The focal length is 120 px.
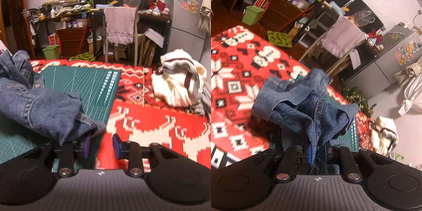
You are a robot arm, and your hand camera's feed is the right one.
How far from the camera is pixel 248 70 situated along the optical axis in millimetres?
270

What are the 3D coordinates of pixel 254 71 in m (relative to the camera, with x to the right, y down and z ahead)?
(-0.163, -0.091, 0.282)

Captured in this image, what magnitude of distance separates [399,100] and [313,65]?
1286 mm

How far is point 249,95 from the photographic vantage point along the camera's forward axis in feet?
0.79

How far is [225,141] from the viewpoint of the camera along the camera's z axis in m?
0.16

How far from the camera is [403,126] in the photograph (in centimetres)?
120.3

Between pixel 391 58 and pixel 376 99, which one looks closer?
pixel 391 58

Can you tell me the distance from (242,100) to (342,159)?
232 millimetres

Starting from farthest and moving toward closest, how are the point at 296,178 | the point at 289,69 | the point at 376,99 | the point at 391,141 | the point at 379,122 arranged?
the point at 376,99, the point at 379,122, the point at 391,141, the point at 289,69, the point at 296,178

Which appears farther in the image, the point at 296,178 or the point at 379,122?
the point at 379,122

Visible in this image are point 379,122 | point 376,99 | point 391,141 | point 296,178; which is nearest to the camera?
point 296,178

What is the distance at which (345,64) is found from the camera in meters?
1.61

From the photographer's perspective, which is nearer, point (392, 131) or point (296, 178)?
point (296, 178)

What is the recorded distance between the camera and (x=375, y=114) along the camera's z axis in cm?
171.4

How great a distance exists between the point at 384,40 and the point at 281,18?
149.7cm

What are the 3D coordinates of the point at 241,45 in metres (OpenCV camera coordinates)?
(-0.233, -0.191, 0.292)

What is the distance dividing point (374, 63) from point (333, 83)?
0.63m

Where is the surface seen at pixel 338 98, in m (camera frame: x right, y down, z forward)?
(0.089, -0.030, 0.494)

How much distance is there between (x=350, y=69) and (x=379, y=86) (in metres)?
0.51

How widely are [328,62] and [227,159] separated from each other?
1632 mm

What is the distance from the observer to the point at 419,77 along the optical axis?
1.15 metres

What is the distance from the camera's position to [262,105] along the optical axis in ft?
0.53

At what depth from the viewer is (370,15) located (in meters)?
1.18
